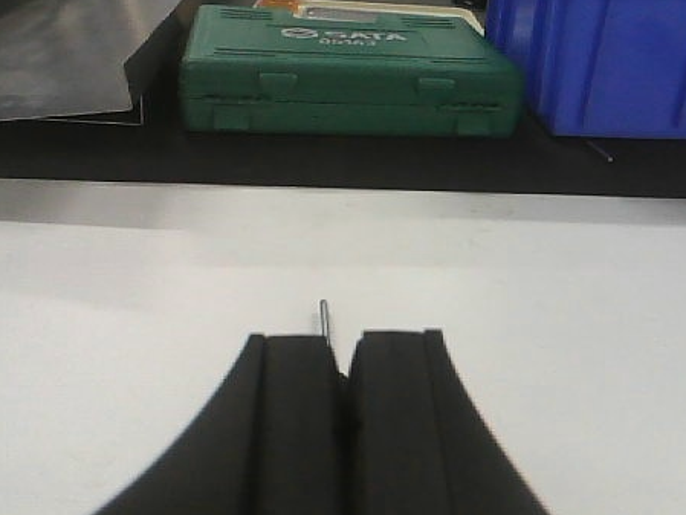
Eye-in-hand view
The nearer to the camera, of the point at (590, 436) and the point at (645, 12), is the point at (590, 436).
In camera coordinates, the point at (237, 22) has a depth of 85.0 centimetres.
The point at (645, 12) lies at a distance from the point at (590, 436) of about 46.2 centimetres.
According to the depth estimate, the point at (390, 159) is 75.6 centimetres from the camera.
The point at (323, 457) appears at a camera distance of 8.9 centimetres.
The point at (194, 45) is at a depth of 75.0 centimetres.
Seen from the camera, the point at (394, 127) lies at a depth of 75.9 centimetres.
